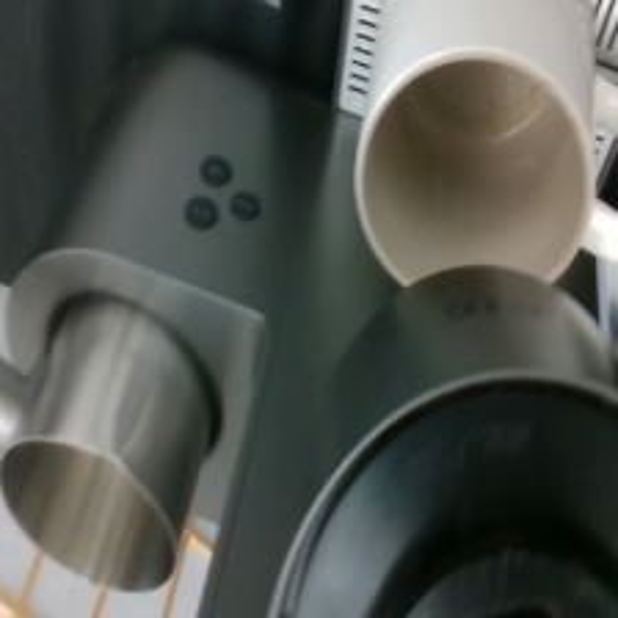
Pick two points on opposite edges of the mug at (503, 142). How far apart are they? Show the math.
Actual size: about 8.8 cm
Edges: (360, 142), (589, 142)
Apparent size = 589 - 360 = 229 px
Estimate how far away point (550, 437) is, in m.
0.137
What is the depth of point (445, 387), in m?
0.139
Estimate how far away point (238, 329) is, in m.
0.318
